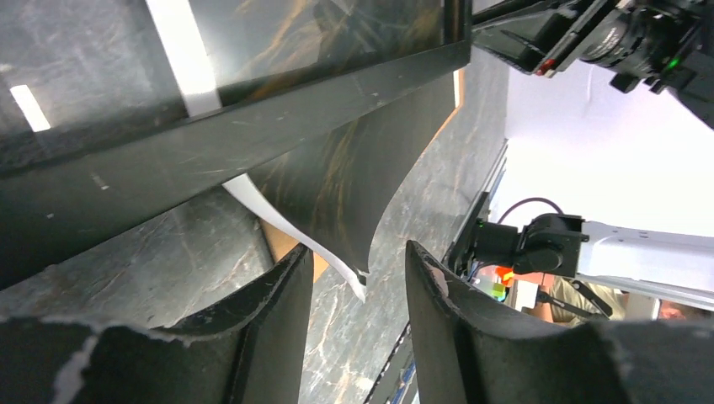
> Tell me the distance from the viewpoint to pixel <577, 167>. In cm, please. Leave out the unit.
73
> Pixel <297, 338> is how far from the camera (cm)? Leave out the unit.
11
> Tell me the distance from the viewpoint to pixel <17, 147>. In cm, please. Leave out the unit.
9
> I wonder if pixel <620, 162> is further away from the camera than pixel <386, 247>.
Yep.
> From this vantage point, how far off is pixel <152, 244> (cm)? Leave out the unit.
12
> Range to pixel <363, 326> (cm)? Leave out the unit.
28
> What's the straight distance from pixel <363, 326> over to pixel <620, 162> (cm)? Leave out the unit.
66
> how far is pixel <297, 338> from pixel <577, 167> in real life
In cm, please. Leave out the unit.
78
